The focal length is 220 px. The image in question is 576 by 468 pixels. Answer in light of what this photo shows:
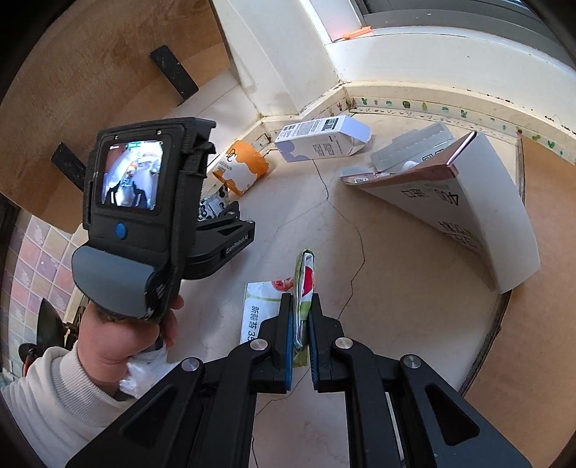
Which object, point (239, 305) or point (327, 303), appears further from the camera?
point (239, 305)

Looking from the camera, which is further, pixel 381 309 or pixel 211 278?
pixel 211 278

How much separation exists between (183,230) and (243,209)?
6.01 inches

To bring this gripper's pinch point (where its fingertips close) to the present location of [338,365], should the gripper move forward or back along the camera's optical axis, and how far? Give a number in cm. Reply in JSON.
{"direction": "back", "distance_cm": 5.7}

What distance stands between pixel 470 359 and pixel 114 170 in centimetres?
22.1

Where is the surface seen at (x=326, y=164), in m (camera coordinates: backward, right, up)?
(-0.230, 0.032, 0.088)

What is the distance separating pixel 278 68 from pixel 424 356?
30.3cm

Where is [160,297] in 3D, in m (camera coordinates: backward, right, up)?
(-0.102, -0.073, -0.028)

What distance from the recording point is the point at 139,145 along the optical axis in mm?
84

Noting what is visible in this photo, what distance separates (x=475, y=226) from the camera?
0.248ft

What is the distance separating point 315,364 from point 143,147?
0.124 m

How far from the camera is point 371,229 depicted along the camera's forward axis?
0.537 ft

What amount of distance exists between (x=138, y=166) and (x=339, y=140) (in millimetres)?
181

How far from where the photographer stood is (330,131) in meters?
0.199

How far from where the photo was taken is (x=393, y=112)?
23.2 cm

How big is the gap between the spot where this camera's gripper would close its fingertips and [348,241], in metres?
0.068

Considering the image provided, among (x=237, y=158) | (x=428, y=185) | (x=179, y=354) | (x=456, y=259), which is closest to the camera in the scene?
(x=428, y=185)

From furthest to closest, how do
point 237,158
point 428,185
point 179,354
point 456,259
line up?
point 237,158, point 179,354, point 456,259, point 428,185

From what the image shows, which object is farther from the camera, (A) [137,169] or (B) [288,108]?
(B) [288,108]

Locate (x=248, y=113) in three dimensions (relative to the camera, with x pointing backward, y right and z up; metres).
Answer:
(-0.284, -0.072, 0.196)

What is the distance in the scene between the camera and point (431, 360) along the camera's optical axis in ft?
0.325

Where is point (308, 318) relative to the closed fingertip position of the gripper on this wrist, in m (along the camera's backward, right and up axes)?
(0.028, 0.004, 0.003)

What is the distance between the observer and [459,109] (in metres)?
0.168

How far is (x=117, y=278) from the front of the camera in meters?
0.085

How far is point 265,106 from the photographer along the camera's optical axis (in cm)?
27.1

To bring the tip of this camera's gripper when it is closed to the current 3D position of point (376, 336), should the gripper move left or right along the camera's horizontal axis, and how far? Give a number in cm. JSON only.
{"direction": "right", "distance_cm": 4.7}

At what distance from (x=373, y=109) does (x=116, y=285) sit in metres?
0.328
